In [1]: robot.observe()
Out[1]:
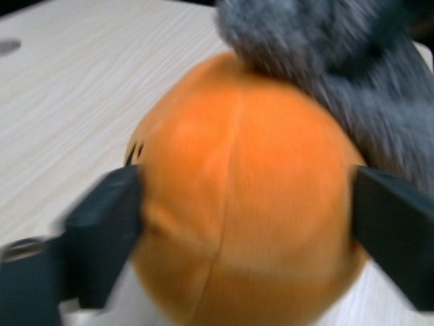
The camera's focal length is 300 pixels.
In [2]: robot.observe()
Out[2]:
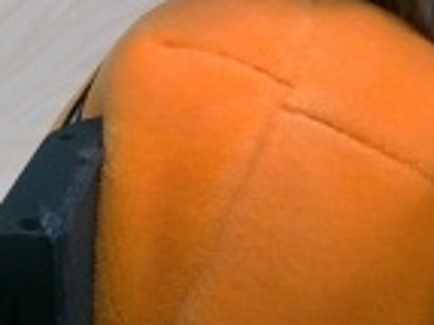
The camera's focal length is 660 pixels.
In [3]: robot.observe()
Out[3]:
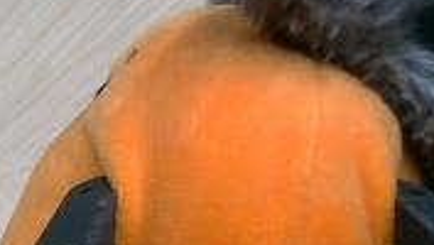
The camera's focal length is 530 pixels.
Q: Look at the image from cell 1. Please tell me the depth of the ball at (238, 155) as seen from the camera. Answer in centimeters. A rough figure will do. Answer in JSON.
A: {"estimate_cm": 8}
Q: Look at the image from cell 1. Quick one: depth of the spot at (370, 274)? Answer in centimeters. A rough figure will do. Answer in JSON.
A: {"estimate_cm": 18}
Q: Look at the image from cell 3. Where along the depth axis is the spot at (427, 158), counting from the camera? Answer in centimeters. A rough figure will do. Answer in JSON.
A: {"estimate_cm": 11}
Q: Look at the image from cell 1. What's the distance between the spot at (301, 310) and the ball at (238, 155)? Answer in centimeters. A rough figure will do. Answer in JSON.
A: {"estimate_cm": 5}
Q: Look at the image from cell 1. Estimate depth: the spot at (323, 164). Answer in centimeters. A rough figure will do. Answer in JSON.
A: {"estimate_cm": 8}
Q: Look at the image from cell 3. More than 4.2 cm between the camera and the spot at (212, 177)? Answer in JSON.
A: {"estimate": true}
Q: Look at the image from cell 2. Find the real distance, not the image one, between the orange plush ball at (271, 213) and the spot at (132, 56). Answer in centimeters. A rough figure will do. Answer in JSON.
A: {"estimate_cm": 3}
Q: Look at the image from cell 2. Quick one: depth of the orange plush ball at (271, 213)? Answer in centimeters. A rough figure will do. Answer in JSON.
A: {"estimate_cm": 8}
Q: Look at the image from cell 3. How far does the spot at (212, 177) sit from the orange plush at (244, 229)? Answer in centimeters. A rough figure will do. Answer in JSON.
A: {"estimate_cm": 1}
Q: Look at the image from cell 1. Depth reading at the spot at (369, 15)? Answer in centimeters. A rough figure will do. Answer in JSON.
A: {"estimate_cm": 10}
